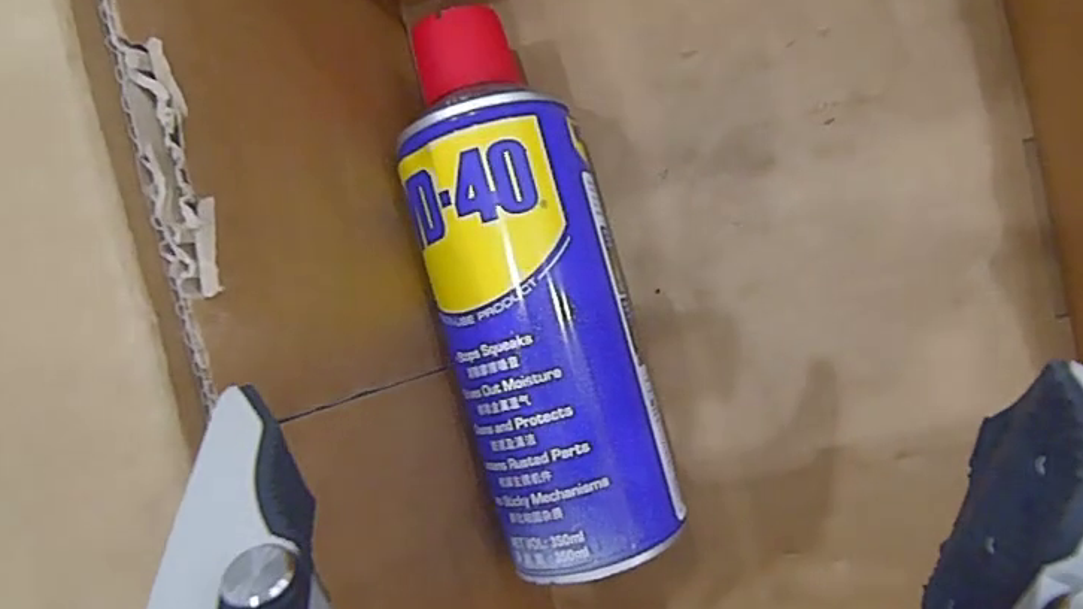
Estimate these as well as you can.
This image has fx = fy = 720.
- Hey, how wide's the spray can?
[1] 62 mm
[2] 96 mm
- 1
- What is the true length of the spray can, not its size in pixels?
[1] 115 mm
[2] 194 mm
[3] 330 mm
[4] 560 mm
- 2
- what depth is the spray can at
[1] 224 mm
[2] 1933 mm
[3] 460 mm
[4] 943 mm
- 1
